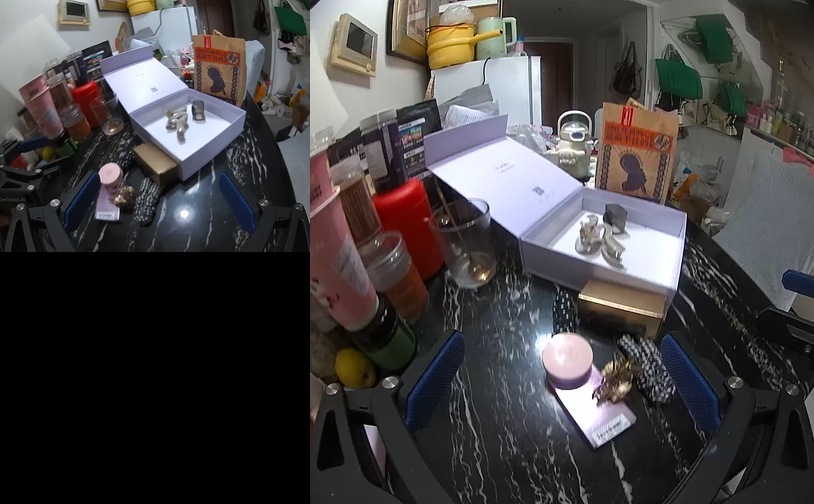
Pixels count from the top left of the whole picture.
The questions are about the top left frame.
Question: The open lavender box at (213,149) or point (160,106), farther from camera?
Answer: From the camera's viewpoint, the farther of the open lavender box at (213,149) and point (160,106) is point (160,106).

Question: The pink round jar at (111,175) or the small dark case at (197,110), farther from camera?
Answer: From the camera's viewpoint, the farther of the pink round jar at (111,175) and the small dark case at (197,110) is the small dark case.

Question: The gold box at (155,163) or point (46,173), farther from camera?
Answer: From the camera's viewpoint, the farther of the gold box at (155,163) and point (46,173) is the gold box at (155,163).

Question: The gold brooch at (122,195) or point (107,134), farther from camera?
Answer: From the camera's viewpoint, the farther of the gold brooch at (122,195) and point (107,134) is point (107,134).

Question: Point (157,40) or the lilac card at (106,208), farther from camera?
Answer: From the camera's viewpoint, the farther of point (157,40) and the lilac card at (106,208) is point (157,40).

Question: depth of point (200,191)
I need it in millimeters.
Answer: The distance from the camera to point (200,191) is 239 millimeters.

